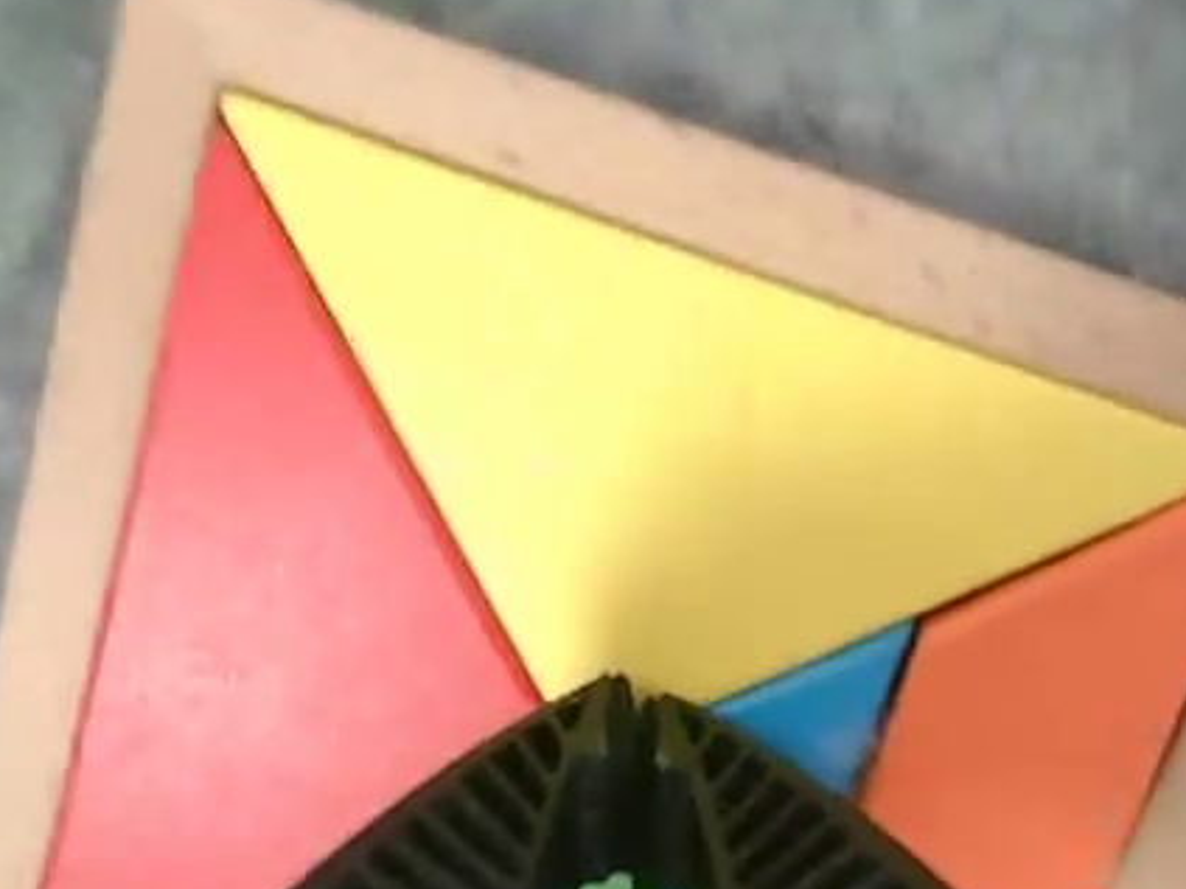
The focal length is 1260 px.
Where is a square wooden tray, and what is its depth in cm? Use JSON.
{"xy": [794, 200], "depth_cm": 11.1}
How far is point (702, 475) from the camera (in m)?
0.117
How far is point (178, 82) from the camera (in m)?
0.110
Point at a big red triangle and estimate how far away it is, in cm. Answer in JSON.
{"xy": [273, 607], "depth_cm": 12.1}
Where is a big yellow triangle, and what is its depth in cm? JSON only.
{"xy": [651, 441], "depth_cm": 11.6}
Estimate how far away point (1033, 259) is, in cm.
11.1
